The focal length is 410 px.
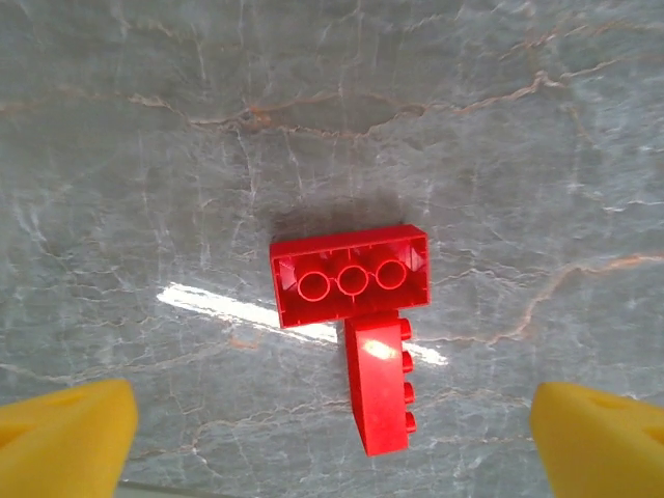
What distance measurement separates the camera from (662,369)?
0.765 feet

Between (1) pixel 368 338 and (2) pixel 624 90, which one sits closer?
(1) pixel 368 338

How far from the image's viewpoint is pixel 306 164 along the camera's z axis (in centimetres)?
17.3

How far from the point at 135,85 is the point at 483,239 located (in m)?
0.164

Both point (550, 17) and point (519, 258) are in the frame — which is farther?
point (519, 258)

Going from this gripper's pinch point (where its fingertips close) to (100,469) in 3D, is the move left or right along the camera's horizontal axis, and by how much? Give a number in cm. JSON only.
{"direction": "left", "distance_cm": 4.7}

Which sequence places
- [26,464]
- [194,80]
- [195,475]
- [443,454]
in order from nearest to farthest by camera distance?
[26,464] → [194,80] → [195,475] → [443,454]

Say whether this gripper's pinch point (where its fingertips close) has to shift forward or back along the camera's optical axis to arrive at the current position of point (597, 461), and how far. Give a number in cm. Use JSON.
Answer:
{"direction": "back", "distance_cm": 2.1}

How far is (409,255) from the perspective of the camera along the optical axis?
0.172 meters

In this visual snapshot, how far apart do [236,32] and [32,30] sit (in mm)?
72

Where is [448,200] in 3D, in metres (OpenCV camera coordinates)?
(0.056, -0.023, 0.187)

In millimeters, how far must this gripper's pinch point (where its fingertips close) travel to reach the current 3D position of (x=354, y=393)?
104

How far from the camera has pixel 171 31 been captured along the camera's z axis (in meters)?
0.153

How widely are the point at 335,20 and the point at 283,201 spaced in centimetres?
7.5

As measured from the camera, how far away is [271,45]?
15.9 centimetres

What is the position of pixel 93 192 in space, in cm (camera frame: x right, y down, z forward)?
(-9.4, -2.3, 16.4)

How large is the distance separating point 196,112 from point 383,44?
0.080m

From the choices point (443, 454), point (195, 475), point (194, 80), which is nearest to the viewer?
point (194, 80)

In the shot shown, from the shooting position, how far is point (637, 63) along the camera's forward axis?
7.21 inches

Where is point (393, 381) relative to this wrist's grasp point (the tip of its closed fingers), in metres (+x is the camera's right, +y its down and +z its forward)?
(0.027, 0.020, 0.077)

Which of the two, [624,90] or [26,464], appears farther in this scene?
[624,90]

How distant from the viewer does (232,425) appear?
0.201m

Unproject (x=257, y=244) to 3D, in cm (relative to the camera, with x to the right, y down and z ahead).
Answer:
(-3.0, -0.2, 17.9)

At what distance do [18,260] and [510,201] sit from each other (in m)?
0.217

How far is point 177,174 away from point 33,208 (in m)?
0.058

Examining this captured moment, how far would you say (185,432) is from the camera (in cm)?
19.9

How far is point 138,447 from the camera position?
0.197m
